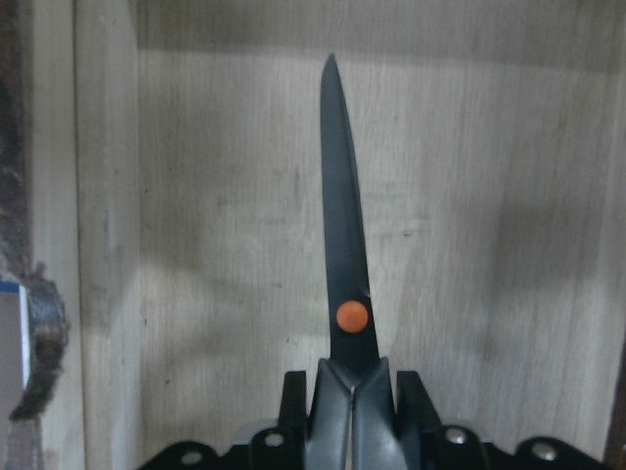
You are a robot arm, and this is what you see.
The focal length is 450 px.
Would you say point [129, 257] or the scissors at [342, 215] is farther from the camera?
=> point [129, 257]
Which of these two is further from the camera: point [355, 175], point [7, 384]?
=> point [7, 384]
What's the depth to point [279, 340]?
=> approx. 20.4 cm
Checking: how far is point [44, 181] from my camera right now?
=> approx. 12.9 cm
